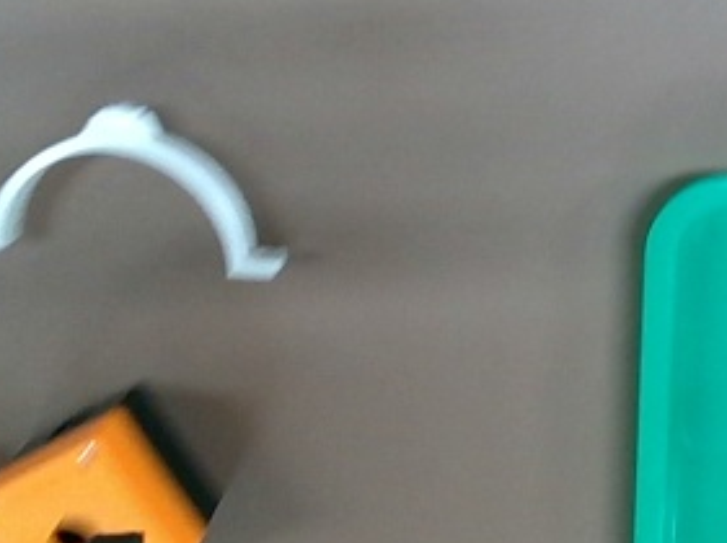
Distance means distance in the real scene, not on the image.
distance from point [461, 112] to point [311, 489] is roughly 212 mm
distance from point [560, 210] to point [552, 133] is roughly 38 mm
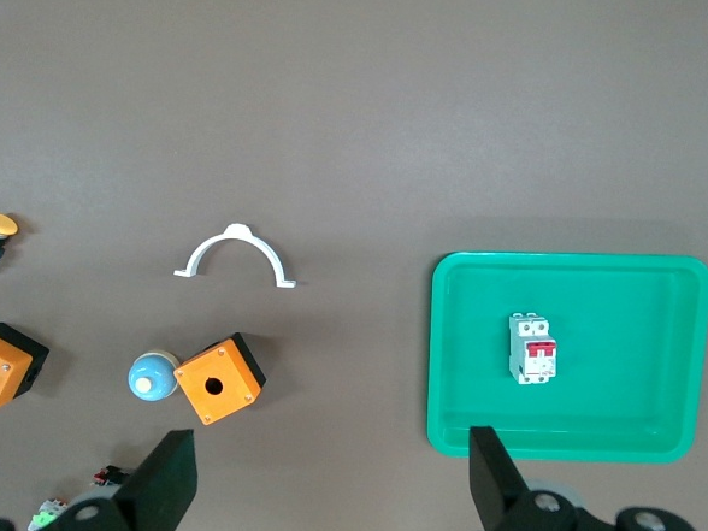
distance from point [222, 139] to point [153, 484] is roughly 516 mm
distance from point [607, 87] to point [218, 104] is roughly 466 mm
